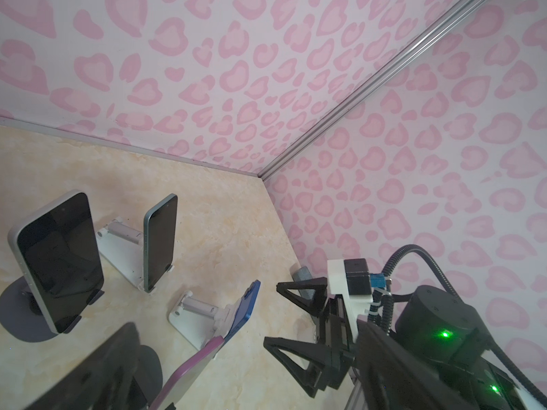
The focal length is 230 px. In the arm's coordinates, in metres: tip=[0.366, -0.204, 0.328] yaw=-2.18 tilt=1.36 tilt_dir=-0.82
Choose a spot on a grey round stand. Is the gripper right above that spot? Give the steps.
Grey round stand: at (26, 325)
Going straight down, the gripper lands: below the picture
Gap right in the picture ≈ -0.064 m
Gap up in the picture ≈ 0.070 m
Picture right, in the arm's axes = (cos(yaw), sin(yaw)) = (cos(-2.18), sin(-2.18)) = (-0.572, -0.820)
Picture up, in the arm's axes = (-sin(yaw), cos(yaw)) = (0.820, -0.572)
Move = gap right × picture right + gap up × picture up = -0.064 × (-0.572, -0.820) + 0.070 × (0.820, -0.572) = (0.094, 0.012) m
New position = tip + move = (0.366, -0.204) + (0.094, 0.012) = (0.460, -0.192) m
Length of the move = √(0.094² + 0.012²) = 0.095 m
Lined up (within 0.02 m)? 0.095 ≥ 0.02, so no
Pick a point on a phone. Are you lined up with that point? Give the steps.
Phone: at (51, 240)
Going straight down, the gripper lands: below the picture
Gap right in the picture ≈ -0.085 m
Gap up in the picture ≈ 0.094 m
Picture right, in the arm's axes = (cos(yaw), sin(yaw)) = (cos(-2.18), sin(-2.18)) = (-0.572, -0.820)
Picture up, in the arm's axes = (-sin(yaw), cos(yaw)) = (0.820, -0.572)
Move = gap right × picture right + gap up × picture up = -0.085 × (-0.572, -0.820) + 0.094 × (0.820, -0.572) = (0.126, 0.016) m
New position = tip + move = (0.366, -0.204) + (0.126, 0.016) = (0.492, -0.188) m
Length of the move = √(0.126² + 0.016²) = 0.127 m
Lined up (within 0.02 m)? 0.127 ≥ 0.02, so no
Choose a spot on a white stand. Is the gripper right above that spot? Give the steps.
White stand: at (202, 320)
Going straight down, the gripper lands: below the picture
Gap right in the picture ≈ 0.177 m
Gap up in the picture ≈ 0.137 m
Picture right, in the arm's axes = (cos(yaw), sin(yaw)) = (cos(-2.18), sin(-2.18)) = (-0.572, -0.820)
Picture up, in the arm's axes = (-sin(yaw), cos(yaw)) = (0.820, -0.572)
Move = gap right × picture right + gap up × picture up = 0.177 × (-0.572, -0.820) + 0.137 × (0.820, -0.572) = (0.011, -0.224) m
New position = tip + move = (0.366, -0.204) + (0.011, -0.224) = (0.377, -0.428) m
Length of the move = √(0.011² + (-0.224)²) = 0.224 m
Lined up (within 0.02 m)? 0.224 ≥ 0.02, so no
